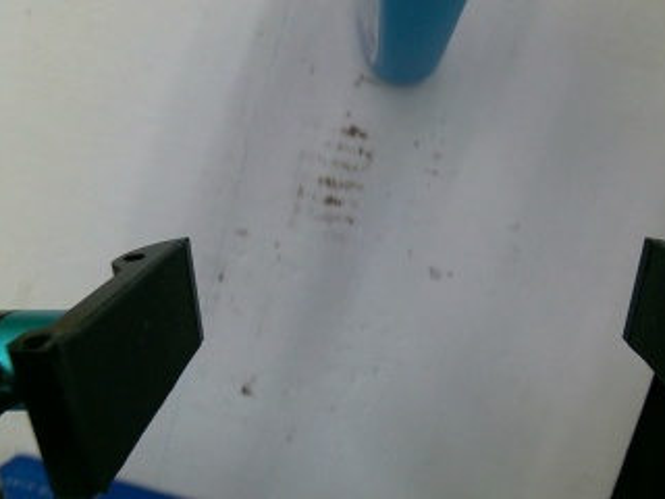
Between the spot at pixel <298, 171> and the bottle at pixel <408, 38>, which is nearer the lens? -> the bottle at pixel <408, 38>
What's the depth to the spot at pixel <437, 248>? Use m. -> 0.287 m
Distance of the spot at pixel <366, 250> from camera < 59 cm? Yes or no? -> yes
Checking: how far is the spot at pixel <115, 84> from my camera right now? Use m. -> 0.294 m
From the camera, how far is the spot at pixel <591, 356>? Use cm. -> 28.5 cm
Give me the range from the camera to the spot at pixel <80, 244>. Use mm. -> 302 mm
